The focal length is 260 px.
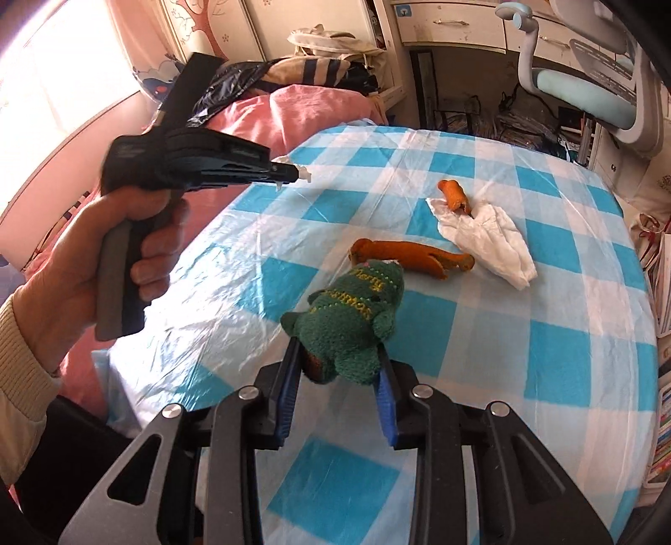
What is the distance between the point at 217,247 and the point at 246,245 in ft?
0.136

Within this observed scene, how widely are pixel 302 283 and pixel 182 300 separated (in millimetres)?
127

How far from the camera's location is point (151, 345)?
193 mm

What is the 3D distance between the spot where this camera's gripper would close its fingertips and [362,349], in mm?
25

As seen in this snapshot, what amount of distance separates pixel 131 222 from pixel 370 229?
189mm

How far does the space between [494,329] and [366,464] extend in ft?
0.368

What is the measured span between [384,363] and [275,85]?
0.725 m

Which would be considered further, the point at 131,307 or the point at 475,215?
the point at 475,215

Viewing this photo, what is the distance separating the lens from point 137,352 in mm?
190

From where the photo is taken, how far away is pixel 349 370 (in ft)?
0.336

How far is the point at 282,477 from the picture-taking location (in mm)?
112

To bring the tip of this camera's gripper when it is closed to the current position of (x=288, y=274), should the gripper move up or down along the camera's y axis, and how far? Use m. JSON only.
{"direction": "up", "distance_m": 0.043}

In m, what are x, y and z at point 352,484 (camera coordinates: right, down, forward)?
(0.009, 0.107, 0.104)

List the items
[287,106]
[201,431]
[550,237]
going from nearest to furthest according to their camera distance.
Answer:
1. [201,431]
2. [550,237]
3. [287,106]

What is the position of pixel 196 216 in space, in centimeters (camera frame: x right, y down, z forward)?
(-18.9, -8.9, 30.7)

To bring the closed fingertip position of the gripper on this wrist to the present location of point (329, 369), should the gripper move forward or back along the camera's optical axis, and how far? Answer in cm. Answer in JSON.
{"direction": "back", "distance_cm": 2.4}

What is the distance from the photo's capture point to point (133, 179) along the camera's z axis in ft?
0.324

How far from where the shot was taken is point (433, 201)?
222 millimetres

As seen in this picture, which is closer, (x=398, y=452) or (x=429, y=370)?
(x=398, y=452)

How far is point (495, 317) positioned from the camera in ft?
0.478

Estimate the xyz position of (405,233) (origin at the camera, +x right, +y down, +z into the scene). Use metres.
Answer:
(0.059, -0.041, 0.212)

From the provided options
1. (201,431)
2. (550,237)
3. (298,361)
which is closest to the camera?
(201,431)

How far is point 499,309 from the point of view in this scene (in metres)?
0.148

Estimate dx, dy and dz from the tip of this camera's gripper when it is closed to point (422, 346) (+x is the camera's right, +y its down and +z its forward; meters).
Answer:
(0.052, 0.003, 0.019)

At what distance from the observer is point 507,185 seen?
0.737 ft

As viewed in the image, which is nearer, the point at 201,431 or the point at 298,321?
the point at 201,431

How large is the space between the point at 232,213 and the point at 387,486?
31.9 centimetres
